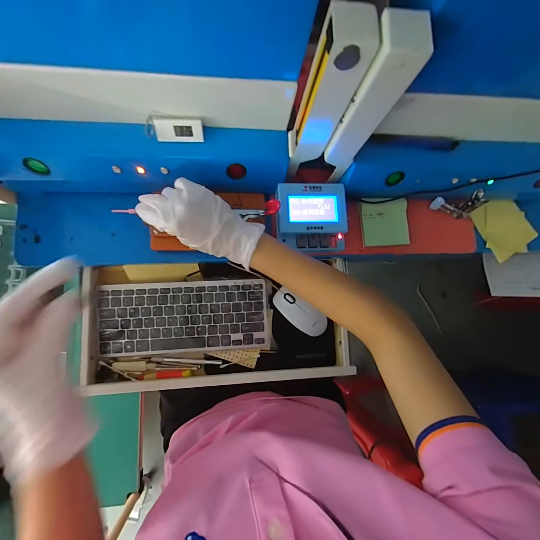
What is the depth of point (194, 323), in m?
0.424
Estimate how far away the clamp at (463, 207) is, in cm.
41.1
